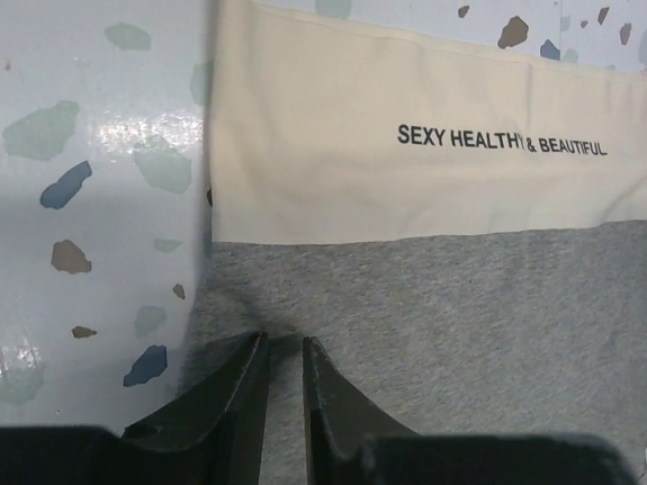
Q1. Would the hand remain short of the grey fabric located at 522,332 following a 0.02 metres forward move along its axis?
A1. yes

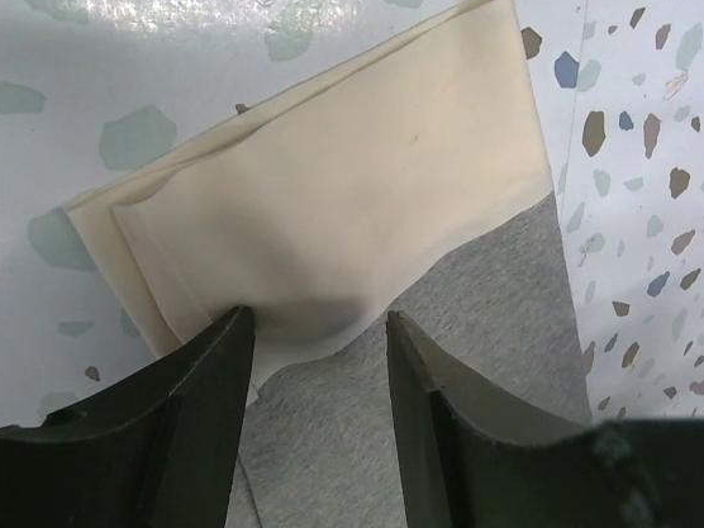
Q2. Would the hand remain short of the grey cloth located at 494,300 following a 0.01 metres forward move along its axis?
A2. yes

